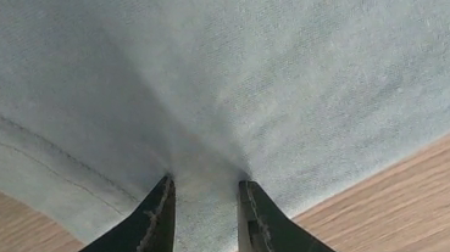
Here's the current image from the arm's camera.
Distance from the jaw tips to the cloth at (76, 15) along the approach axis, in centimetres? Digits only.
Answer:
0.7
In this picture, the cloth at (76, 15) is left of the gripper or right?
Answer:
left
